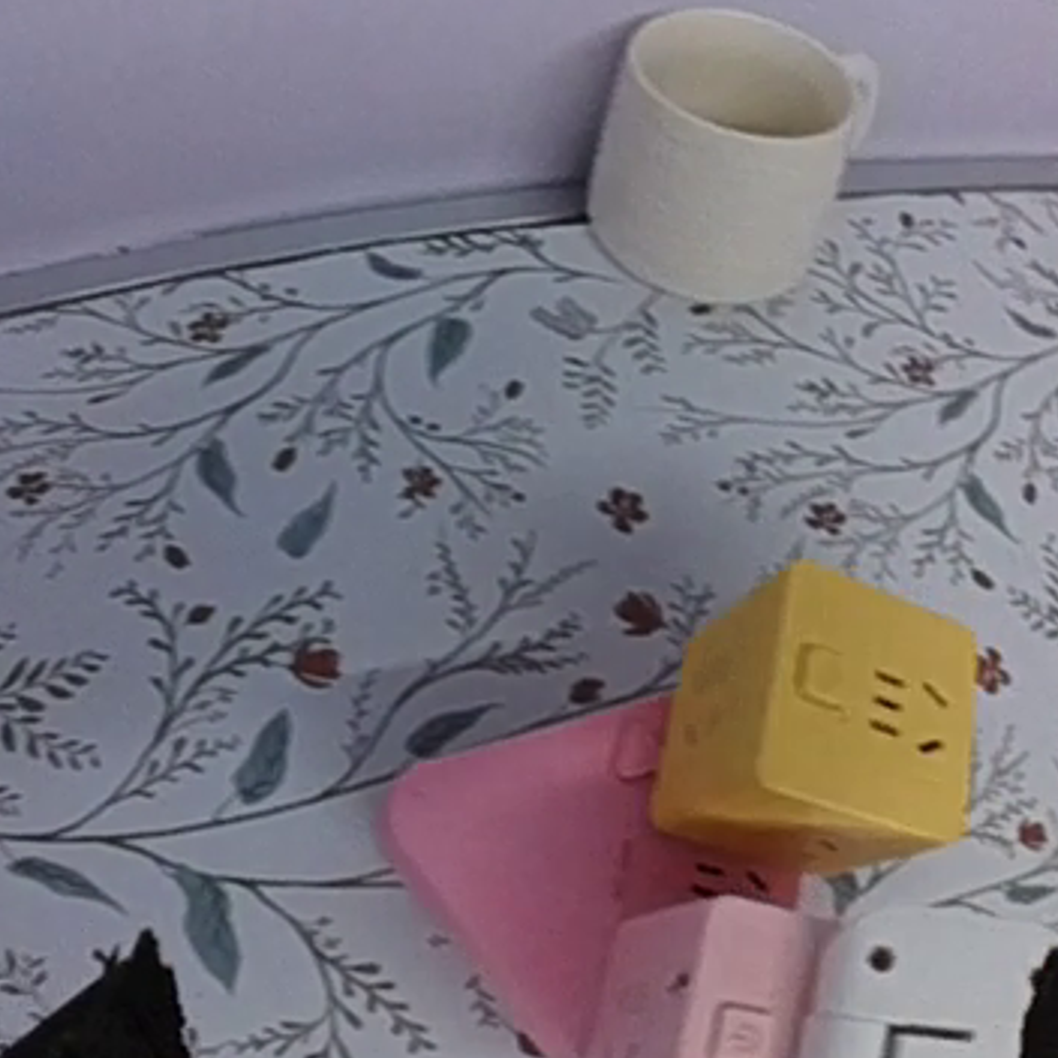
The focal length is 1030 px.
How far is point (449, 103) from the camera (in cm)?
39.9
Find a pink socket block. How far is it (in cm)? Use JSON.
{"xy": [707, 987], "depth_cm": 19.0}
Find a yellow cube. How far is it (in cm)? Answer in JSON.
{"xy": [828, 701], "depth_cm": 22.6}
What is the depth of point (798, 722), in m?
0.222
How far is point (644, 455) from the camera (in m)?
0.369
